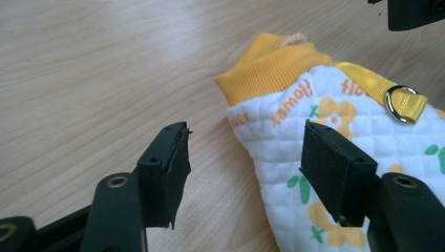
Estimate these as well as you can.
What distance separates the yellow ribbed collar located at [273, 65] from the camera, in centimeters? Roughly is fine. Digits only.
14
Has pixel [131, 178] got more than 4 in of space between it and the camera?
no
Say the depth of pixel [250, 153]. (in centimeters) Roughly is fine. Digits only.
14
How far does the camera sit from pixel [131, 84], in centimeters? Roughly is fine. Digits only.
20
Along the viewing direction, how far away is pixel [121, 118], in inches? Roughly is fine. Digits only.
7
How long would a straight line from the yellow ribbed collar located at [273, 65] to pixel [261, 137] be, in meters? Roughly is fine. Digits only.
0.04
